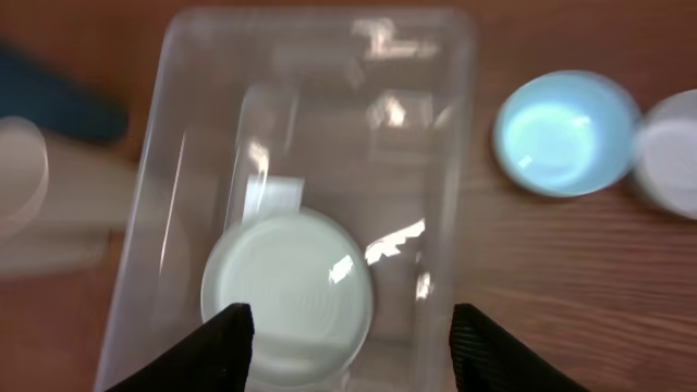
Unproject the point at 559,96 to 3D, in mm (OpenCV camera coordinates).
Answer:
(225, -103, 368)

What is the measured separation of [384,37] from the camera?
31.0cm

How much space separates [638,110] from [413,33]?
0.26 m

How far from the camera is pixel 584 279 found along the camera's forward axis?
35.1 centimetres

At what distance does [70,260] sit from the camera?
1.391ft

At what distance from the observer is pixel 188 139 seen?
362mm

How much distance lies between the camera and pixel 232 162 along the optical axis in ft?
1.45

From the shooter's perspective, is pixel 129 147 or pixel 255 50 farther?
pixel 129 147

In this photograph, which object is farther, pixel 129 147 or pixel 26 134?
pixel 129 147

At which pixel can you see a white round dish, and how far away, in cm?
(670, 152), 35.1 cm

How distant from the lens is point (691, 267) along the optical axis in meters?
0.33

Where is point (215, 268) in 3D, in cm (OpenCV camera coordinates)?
(-14.7, 8.3, 39.8)

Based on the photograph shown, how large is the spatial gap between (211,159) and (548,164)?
368 mm

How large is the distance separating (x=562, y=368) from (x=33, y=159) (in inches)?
22.28

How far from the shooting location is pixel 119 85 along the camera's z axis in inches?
19.61

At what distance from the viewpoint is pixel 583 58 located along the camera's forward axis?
38.0 centimetres

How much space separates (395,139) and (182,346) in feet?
1.19

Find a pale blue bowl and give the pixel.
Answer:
[566,130]

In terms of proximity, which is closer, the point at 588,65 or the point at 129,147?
the point at 588,65
